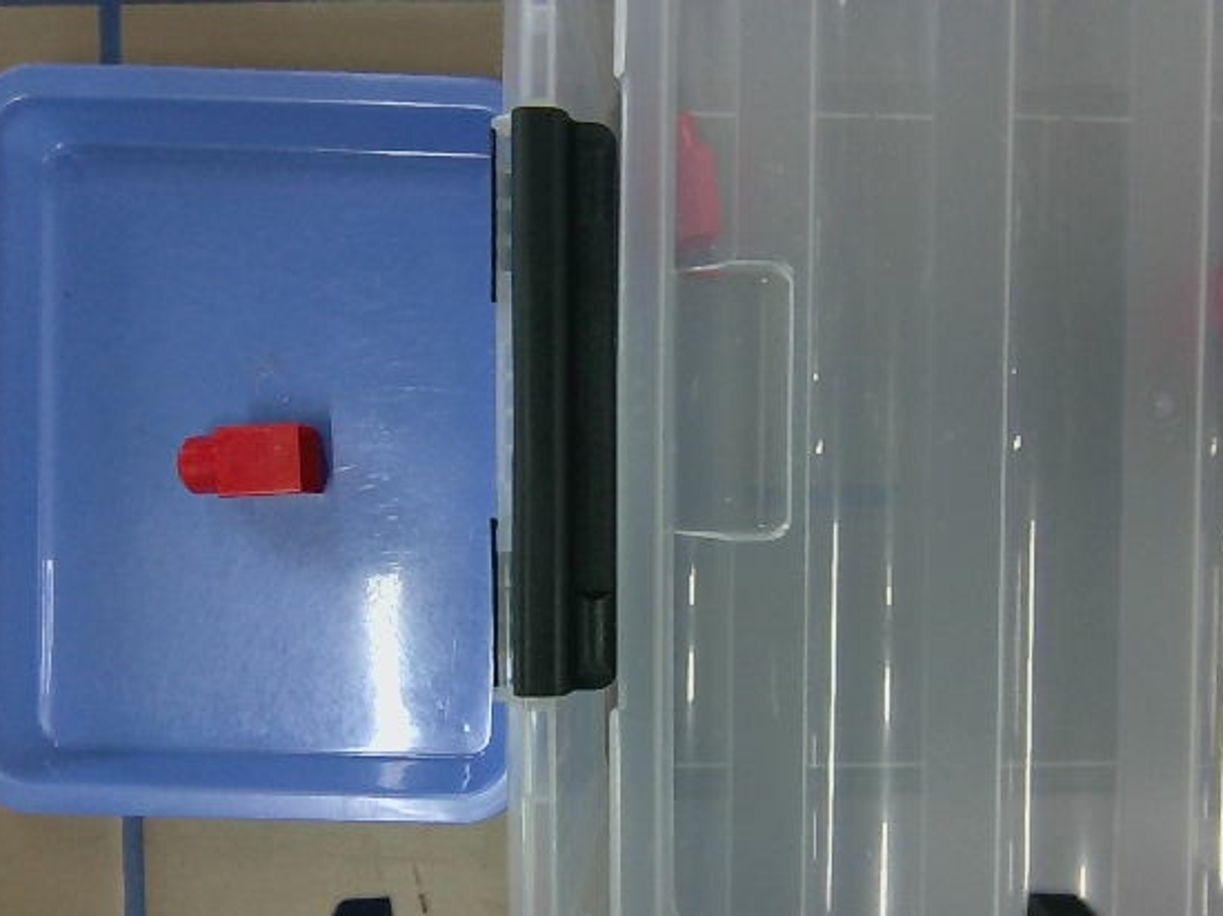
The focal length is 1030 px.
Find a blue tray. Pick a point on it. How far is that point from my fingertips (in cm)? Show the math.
Where the fingertips would meet: at (714, 907), depth: about 16.0 cm
Blue tray: at (201, 250), depth: about 48.0 cm
Forward = object depth - fingertip depth = 48.0 - 16.0 = 32.0 cm
Right of the fingertips: about -21.6 cm
Down from the fingertips: about -19.0 cm
Distance = sqrt(forward^2 + right^2 + down^2) = sqrt(32.0^2 + (-21.6)^2 + (-19.0)^2) = 43.0 cm
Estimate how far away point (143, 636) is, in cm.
48.3
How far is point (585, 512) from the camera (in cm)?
31.7
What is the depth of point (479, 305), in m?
0.483
